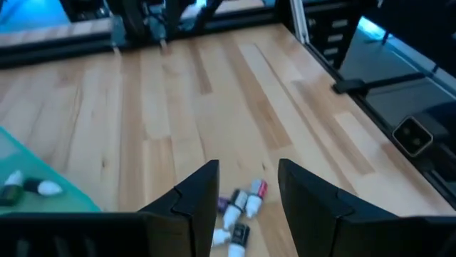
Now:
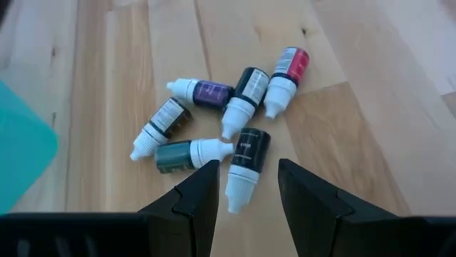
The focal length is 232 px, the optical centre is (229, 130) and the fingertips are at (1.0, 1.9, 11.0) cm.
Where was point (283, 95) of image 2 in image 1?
[255, 205]
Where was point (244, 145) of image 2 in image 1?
[236, 233]
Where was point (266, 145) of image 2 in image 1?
[248, 233]
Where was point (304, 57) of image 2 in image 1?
[265, 185]
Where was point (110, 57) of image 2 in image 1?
[146, 172]
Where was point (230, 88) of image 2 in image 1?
[228, 200]
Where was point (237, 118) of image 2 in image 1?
[232, 217]
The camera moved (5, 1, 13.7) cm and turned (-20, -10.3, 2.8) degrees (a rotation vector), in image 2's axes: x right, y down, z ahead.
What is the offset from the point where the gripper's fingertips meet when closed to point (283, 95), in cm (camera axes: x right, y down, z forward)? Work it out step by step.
In image 1: (255, 205)
Lens distortion: small
With the camera's turn undone = (255, 205) rotated by (20, 10.3, -2.8) degrees = (298, 120)
Disparity in y = 120 - 95 = 25 px
Pixels from centre = 120 - 130 = -10 px
Depth = (focal length * move down - pixels from centre * move ahead) / disparity = (232 * 1 - (-10) * 13.7) / 25 = (232 - (-137)) / 25 = 369 / 25 = 14.8 cm
Right of the camera = (x - centre x) * depth / focal length = (283 - 229) * 14.8 / 232 = 3.4 cm
Down from the camera = (y - centre y) * depth / focal length = (95 - 130) * 14.8 / 232 = -2.2 cm
From the fingertips = (right, down, depth) - fingertips = (3.4, -2.2, 14.8) - (1.0, 1.9, 11.0) = (2.4, -4.1, 3.8) cm
Between the fingers? no
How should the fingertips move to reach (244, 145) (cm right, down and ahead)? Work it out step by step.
In image 1: (236, 233)
Lens distortion: small
With the camera's turn undone = (236, 233) rotated by (20, 10.3, -2.8) degrees = (279, 146)
Disparity in x = 279 - 244 = 35 px
Pixels from centre = 279 - 229 = 50 px
Depth = (focal length * move right - pixels from centre * move ahead) / disparity = (232 * 5 - 50 * 13.7) / 35 = (1160 - 685) / 35 = 475 / 35 = 13.6 cm
Right of the camera = (x - centre x) * depth / focal length = (244 - 229) * 13.6 / 232 = 0.9 cm
Down from the camera = (y - centre y) * depth / focal length = (145 - 130) * 13.6 / 232 = 0.9 cm
From the fingertips = (right, down, depth) - fingertips = (0.9, 0.9, 13.6) - (1.0, 1.9, 11.0) = (-0.1, -1.0, 2.6) cm
Between the fingers? no
